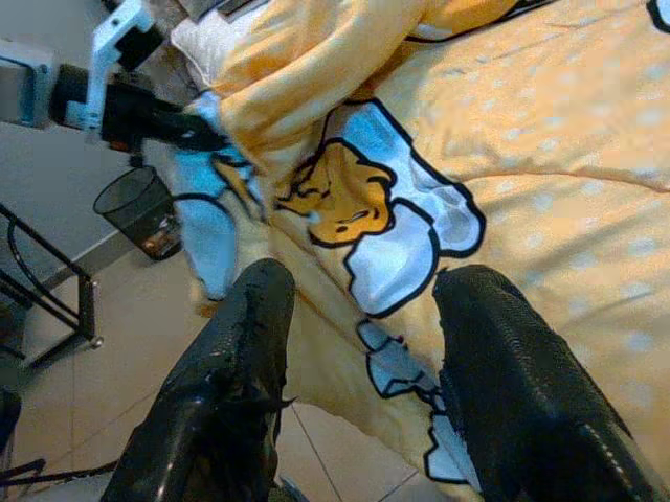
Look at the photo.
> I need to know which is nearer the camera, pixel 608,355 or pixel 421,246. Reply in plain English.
Looking at pixel 608,355 and pixel 421,246, what sits nearer the lens is pixel 608,355.
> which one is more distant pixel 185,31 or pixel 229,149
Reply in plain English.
Checking pixel 185,31 against pixel 229,149, the farther from the camera turns out to be pixel 185,31.
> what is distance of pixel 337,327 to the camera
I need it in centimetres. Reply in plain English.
By my estimate, pixel 337,327 is 40.1 centimeters from the camera.
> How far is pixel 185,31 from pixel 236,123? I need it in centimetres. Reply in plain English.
The estimated distance from pixel 236,123 to pixel 185,31 is 85.8 centimeters.
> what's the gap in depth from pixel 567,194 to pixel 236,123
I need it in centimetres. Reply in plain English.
The depth gap between pixel 567,194 and the farther pixel 236,123 is 13.7 centimeters.
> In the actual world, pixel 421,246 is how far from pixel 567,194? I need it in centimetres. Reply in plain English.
The direct distance between pixel 421,246 and pixel 567,194 works out to 9.9 centimeters.
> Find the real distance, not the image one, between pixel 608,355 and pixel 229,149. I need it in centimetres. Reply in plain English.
The 3D distance between pixel 608,355 and pixel 229,149 comes to 33.7 centimeters.
